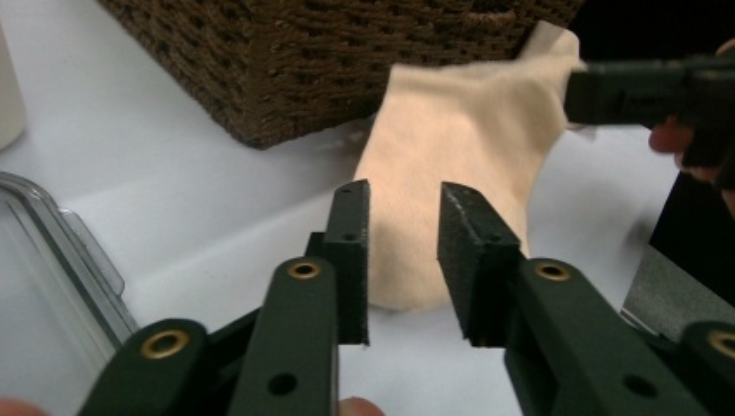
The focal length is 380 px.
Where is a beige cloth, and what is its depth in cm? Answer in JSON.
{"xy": [470, 122], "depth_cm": 16.3}
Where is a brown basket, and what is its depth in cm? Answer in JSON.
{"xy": [281, 63], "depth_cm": 16.4}
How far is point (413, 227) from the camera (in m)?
0.125
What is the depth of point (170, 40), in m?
0.197
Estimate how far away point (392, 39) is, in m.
0.210
